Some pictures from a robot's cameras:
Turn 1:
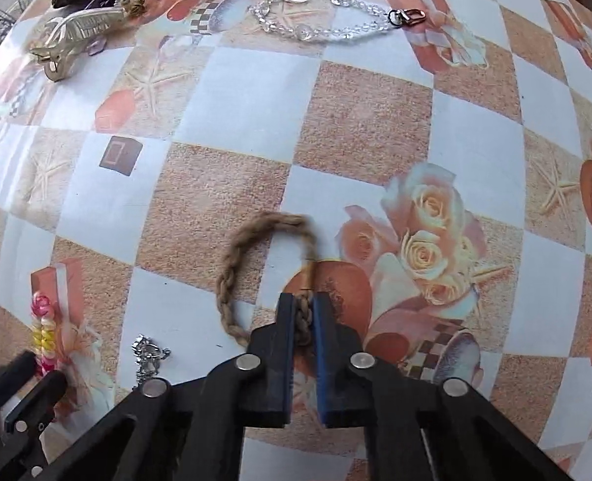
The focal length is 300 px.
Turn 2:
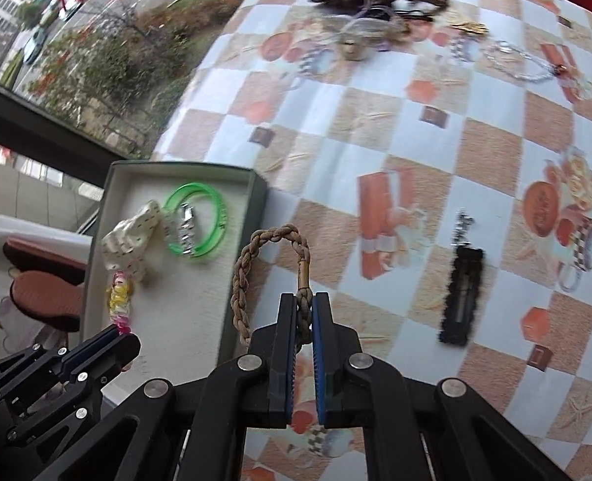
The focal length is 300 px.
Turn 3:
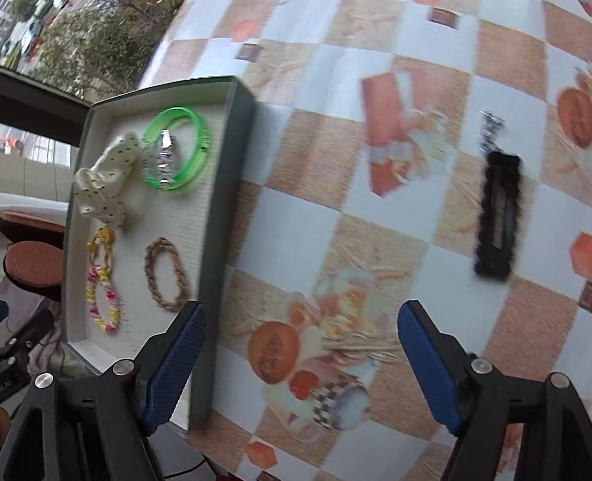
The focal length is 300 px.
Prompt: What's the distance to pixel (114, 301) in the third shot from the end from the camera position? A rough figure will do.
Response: approximately 5 inches

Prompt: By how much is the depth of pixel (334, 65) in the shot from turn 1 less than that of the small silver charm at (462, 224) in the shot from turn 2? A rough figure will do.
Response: 3 inches

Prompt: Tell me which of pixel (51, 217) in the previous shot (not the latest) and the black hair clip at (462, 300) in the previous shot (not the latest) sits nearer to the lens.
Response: the black hair clip at (462, 300) in the previous shot (not the latest)

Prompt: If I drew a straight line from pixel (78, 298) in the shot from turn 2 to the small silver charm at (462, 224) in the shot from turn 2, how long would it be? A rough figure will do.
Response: approximately 28 inches

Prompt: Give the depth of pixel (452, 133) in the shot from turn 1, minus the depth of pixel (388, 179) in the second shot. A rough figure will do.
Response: -5 inches

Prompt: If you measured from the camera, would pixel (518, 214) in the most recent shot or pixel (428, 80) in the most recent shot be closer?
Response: pixel (518, 214) in the most recent shot

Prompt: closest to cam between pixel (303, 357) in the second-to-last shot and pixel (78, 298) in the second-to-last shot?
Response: pixel (303, 357) in the second-to-last shot

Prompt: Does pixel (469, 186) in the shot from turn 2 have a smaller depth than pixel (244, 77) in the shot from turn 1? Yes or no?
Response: no

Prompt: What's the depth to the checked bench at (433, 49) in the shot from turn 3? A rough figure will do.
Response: approximately 7 inches

